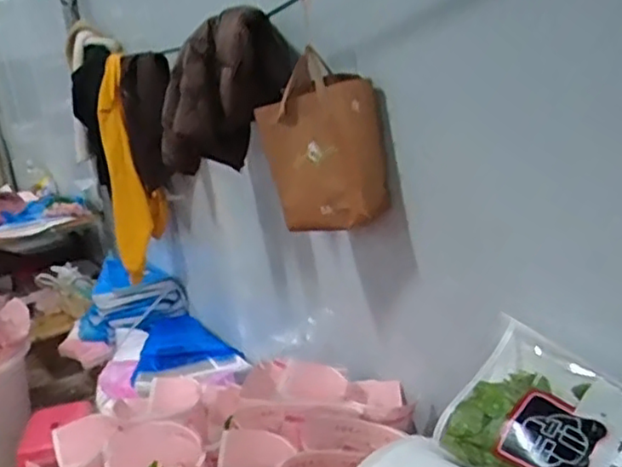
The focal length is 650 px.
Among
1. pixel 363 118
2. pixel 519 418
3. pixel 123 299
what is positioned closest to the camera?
pixel 519 418

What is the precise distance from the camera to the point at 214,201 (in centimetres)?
192.5

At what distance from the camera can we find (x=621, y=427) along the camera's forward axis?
77.5 cm

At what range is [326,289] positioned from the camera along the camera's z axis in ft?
5.085

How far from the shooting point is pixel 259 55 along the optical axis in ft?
4.760

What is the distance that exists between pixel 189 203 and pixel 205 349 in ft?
1.560

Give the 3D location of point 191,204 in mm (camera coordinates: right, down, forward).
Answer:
(-389, -92, 2100)

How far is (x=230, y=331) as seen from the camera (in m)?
2.108

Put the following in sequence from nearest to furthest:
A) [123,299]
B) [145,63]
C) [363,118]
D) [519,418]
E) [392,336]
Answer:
[519,418], [363,118], [392,336], [145,63], [123,299]

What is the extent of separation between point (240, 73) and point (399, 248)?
1.642 feet

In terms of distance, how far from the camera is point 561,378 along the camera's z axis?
87.6 centimetres

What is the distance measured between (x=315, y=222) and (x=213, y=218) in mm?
751

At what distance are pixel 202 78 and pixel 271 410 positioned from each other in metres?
0.743

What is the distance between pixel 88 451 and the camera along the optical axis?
1.367 meters

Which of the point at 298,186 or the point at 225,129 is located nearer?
the point at 298,186

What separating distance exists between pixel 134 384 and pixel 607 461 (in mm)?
1541

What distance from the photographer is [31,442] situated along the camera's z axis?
203.1cm

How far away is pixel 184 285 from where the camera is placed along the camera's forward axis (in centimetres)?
232.1

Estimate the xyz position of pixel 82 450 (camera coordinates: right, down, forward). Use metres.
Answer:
(-0.487, 0.462, 1.382)

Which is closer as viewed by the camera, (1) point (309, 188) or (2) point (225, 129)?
(1) point (309, 188)

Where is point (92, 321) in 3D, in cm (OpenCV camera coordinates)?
(-79.9, 32.2, 236.7)

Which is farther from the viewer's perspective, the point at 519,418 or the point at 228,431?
the point at 228,431

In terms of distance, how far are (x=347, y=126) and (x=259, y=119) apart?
0.666ft
